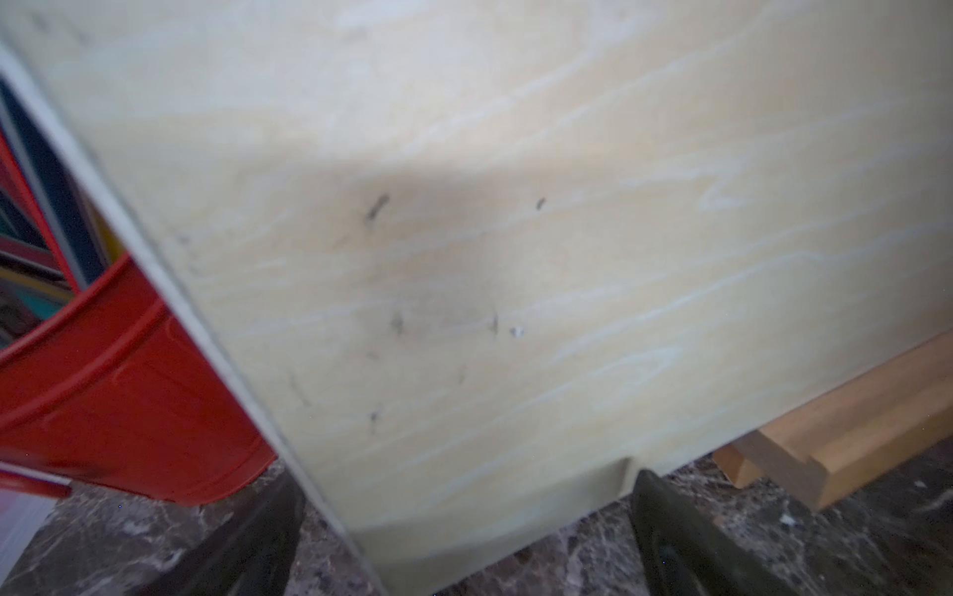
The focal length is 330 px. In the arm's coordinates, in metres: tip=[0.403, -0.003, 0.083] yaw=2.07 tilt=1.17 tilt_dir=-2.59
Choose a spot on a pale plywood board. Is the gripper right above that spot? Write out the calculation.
Pale plywood board: at (726, 261)
Where the gripper would land: (466, 485)
Error right in the picture ≈ 0.065 m
Error up in the picture ≈ 0.031 m
Picture right, in the arm's axes = (cos(yaw), sin(yaw)) = (cos(2.07), sin(2.07)) = (-0.479, 0.878)
Picture up, in the arm's axes = (-sin(yaw), cos(yaw)) = (-0.878, -0.479)
Move = error right × picture right + error up × picture up = 0.065 × (-0.479, 0.878) + 0.031 × (-0.878, -0.479) = (-0.058, 0.042) m
Target = tip + move = (0.403, -0.003) + (-0.058, 0.042) = (0.345, 0.039) m
Distance to move = √((-0.058)² + 0.042²) = 0.072 m
Lined up (within 0.02 m)? 0.072 ≥ 0.02, so no
